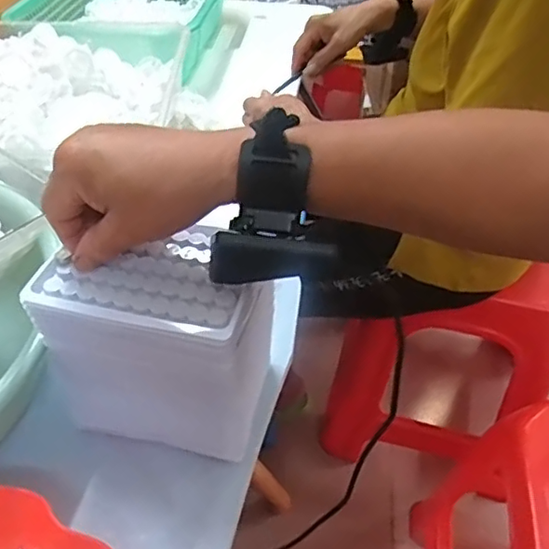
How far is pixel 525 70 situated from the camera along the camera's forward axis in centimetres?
54.2

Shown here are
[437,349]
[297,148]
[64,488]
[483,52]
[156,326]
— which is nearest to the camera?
[297,148]

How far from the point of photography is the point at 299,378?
4.052 feet

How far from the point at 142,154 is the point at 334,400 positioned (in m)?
0.935

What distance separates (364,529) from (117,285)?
2.871 ft

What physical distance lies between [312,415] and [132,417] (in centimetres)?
87.5

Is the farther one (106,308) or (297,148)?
(106,308)

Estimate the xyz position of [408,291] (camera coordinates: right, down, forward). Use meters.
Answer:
(0.179, 0.023, 0.773)

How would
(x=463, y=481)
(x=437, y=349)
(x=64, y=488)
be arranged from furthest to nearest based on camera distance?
(x=437, y=349) → (x=463, y=481) → (x=64, y=488)

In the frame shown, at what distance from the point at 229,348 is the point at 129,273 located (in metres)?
0.084

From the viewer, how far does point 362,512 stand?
1.063 metres

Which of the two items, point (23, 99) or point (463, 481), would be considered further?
point (463, 481)

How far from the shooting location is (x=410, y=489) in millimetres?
1065

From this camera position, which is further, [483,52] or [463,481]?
[463,481]

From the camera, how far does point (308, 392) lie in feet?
4.068

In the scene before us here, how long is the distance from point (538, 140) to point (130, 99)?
0.486m

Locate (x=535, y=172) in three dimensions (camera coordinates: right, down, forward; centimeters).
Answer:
(12.2, -4.8, 26.9)

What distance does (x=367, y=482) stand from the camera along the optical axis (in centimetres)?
108.4

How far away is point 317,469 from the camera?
121.3 centimetres

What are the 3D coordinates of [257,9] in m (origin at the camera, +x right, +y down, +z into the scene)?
(-0.034, -0.526, 1.143)

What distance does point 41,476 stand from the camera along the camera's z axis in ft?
1.339

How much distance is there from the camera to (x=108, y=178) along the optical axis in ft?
0.959

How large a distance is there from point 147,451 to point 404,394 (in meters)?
1.096
